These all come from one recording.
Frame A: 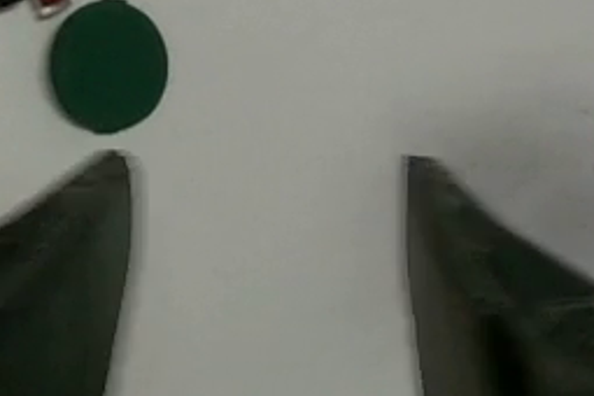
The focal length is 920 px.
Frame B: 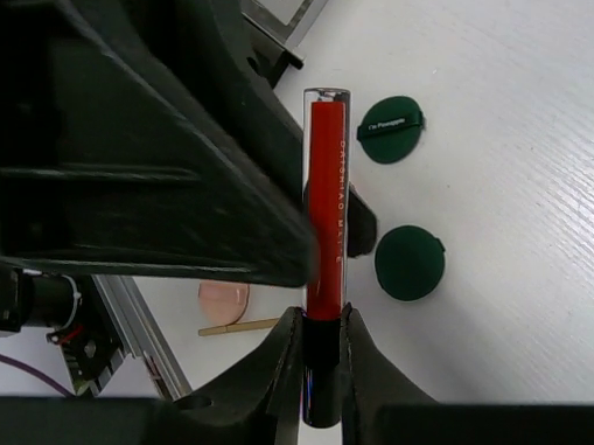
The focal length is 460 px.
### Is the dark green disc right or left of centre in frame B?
Right.

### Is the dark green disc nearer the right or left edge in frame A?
Left.

